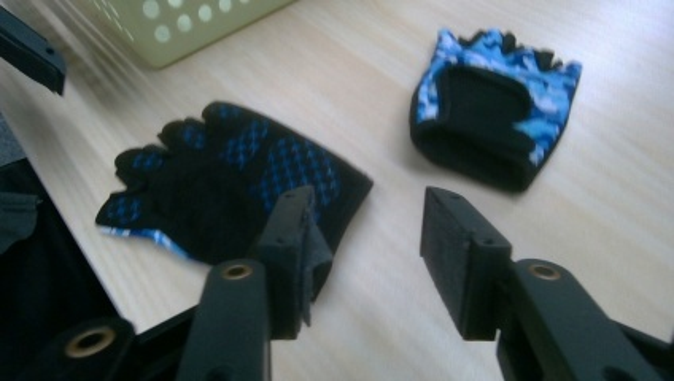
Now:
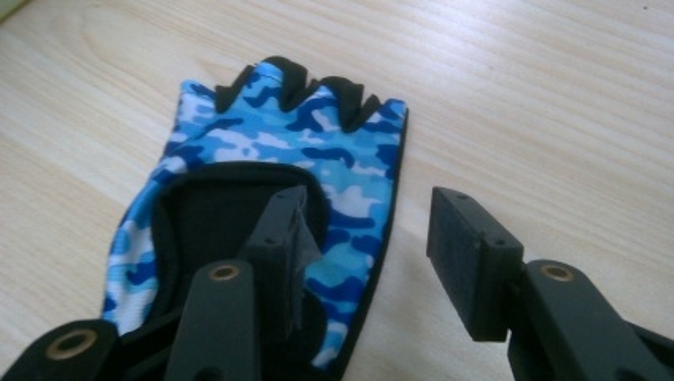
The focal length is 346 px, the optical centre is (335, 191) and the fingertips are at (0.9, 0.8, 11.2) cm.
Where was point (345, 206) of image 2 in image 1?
[541, 100]
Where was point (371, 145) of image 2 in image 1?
[559, 80]
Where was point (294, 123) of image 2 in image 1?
[511, 60]
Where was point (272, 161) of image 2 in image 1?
[502, 73]
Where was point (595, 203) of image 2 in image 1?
out of view
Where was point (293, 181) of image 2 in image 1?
[513, 88]
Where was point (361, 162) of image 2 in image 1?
[553, 88]
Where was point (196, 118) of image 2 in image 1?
[452, 48]
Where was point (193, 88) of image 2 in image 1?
[448, 33]
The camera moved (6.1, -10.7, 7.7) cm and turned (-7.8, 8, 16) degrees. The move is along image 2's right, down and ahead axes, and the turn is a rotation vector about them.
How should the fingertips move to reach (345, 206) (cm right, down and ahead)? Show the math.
Same point in image 1: (541, 100)
Lens distortion: small
Corrected for the turn = (541, 100) rotated by (7.8, -8, -16) degrees = (452, 9)
Parallax in y = 9 − 206 = -197 px
Pixels from centre = 9 − 191 = -182 px
Depth = (focal length × move down − pixels from centre × move ahead) / parallax = (346 × (-10.7) − (-182) × 7.7) / (-197) = (-3702.2 − (-1401.4)) / (-197) = -2300.8 / (-197) = 11.7 cm
Right of the camera = (x − centre x) × depth / focal length = (345 − 335) × 11.7 / 346 = 0.3 cm
Down from the camera = (y − centre y) × depth / focal length = (206 − 191) × 11.7 / 346 = 0.5 cm
Offset = (right, down, depth) − fingertips = (0.3, 0.5, 11.7) − (0.9, 0.8, 11.2) = (-0.6, -0.3, 0.5) cm
Between the fingers? maybe
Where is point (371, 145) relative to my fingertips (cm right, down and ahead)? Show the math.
Same point in image 1: (559, 80)
Lens distortion: small
Corrected for the turn = (559, 80) rotated by (7.8, -8, -16) degrees = (464, -16)
Parallax in y = -16 − 145 = -161 px
Pixels from centre = -16 − 191 = -207 px
Depth = (focal length × move down − pixels from centre × move ahead) / parallax = (346 × (-10.7) − (-207) × 7.7) / (-161) = (-3702.2 − (-1593.9)) / (-161) = -2108.3 / (-161) = 13.1 cm
Right of the camera = (x − centre x) × depth / focal length = (371 − 335) × 13.1 / 346 = 1.4 cm
Down from the camera = (y − centre y) × depth / focal length = (145 − 191) × 13.1 / 346 = -1.7 cm
Offset = (right, down, depth) − fingertips = (1.4, -1.7, 13.1) − (0.9, 0.8, 11.2) = (0.5, -2.5, 1.9) cm
Between the fingers? no
